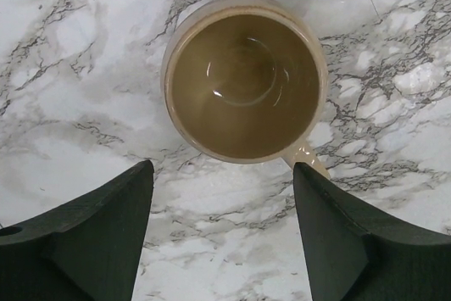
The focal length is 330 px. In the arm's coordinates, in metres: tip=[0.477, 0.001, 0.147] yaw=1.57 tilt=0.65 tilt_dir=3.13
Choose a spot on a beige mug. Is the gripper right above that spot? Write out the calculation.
Beige mug: at (243, 76)
Spot straight below the gripper: (226, 138)
Error right in the picture: about 0.012 m
Error up in the picture: about 0.032 m
Picture right, in the arm's axes = (cos(yaw), sin(yaw)) = (cos(1.57), sin(1.57)) = (0.001, 1.000)
Picture up, in the arm's axes = (-sin(yaw), cos(yaw)) = (-1.000, 0.001)
Move = error right * picture right + error up * picture up = 0.012 * (0.001, 1.000) + 0.032 * (-1.000, 0.001) = (-0.032, 0.012) m
New position = tip + move = (0.477, 0.001) + (-0.032, 0.012) = (0.445, 0.013) m
Length of the move = sqrt((-0.032)^2 + 0.012^2) = 0.034 m
Lined up (within 0.02 m)? 0.034 >= 0.02, so no
